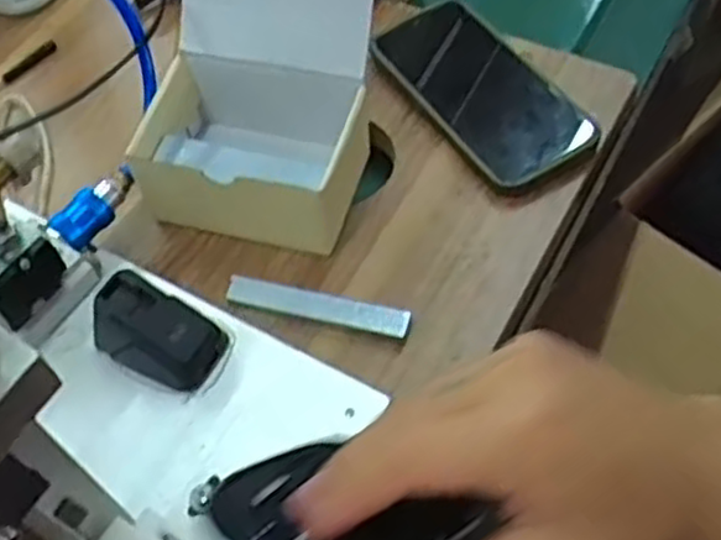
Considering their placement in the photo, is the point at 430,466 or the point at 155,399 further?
the point at 155,399

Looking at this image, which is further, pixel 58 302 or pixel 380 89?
pixel 380 89

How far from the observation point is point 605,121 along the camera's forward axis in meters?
0.530

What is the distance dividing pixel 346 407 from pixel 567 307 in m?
0.376

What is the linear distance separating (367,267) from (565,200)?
0.427ft

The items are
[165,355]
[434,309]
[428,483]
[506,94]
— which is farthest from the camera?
[506,94]

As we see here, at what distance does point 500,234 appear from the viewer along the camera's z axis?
0.501 metres

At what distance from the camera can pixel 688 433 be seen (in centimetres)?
27.8

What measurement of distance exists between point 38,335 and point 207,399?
100 mm

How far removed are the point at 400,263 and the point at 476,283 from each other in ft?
0.152

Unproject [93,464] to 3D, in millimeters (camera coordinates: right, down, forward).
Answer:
(-137, 99, 420)

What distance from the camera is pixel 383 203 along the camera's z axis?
517 mm

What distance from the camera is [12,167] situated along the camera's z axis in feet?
0.632

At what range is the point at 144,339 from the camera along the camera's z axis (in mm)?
419

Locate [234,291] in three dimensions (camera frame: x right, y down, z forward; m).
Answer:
(-0.074, 0.012, 0.483)

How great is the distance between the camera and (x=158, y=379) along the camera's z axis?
1.423ft

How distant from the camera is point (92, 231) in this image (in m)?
0.479

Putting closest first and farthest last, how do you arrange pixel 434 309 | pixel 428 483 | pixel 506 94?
pixel 428 483 → pixel 434 309 → pixel 506 94

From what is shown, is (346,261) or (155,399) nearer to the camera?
(155,399)

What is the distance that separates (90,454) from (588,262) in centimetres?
46.3

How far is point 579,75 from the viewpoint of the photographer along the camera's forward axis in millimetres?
560

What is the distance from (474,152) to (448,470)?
0.302 m

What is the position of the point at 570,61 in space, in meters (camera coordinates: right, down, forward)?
(0.143, -0.143, 0.575)
